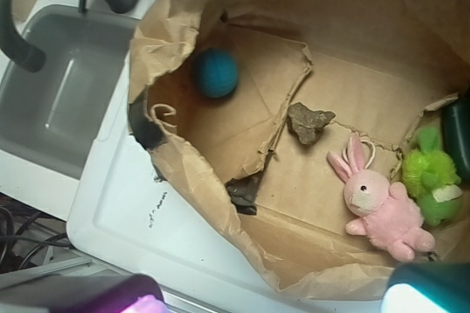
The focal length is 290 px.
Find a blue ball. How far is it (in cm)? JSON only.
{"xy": [215, 67], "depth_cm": 22.9}
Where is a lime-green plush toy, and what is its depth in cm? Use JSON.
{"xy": [431, 180], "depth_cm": 21.3}
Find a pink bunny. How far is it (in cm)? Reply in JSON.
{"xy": [391, 219], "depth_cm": 20.6}
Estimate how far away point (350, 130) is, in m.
0.251
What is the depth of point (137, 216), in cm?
26.4
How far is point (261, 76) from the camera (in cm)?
26.0
